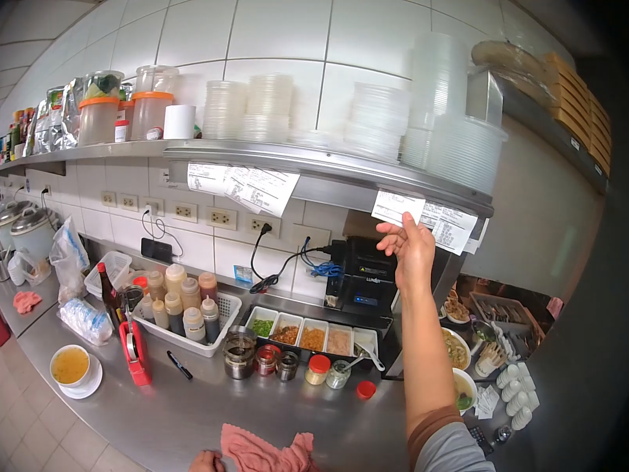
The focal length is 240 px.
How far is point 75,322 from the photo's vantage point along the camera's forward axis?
500 millimetres

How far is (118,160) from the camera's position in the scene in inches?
28.13

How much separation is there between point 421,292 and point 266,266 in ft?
1.918

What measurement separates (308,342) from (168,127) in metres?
0.755

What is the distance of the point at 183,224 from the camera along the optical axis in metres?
0.785

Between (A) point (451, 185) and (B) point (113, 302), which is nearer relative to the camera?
(A) point (451, 185)

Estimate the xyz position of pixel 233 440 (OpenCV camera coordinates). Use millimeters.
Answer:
(-185, 512, 419)

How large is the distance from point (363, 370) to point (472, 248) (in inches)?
20.00

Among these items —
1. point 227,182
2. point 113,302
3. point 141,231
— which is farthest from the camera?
point 141,231

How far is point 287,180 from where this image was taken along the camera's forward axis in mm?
383

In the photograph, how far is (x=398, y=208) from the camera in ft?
1.218

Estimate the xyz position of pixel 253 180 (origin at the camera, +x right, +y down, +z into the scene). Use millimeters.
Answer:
(-100, -93, 387)

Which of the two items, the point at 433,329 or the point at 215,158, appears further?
the point at 215,158

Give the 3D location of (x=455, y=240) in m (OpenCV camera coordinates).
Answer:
(0.257, 0.006, 0.387)

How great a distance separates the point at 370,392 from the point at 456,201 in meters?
0.635

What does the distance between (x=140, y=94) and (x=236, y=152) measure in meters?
0.498

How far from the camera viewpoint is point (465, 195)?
35.3cm

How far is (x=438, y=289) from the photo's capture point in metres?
0.558

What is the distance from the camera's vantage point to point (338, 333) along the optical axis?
79.0 centimetres

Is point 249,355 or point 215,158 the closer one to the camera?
point 215,158

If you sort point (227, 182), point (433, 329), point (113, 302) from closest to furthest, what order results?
point (433, 329)
point (227, 182)
point (113, 302)

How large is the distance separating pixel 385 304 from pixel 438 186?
32.6cm

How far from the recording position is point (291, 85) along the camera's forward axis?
0.538m
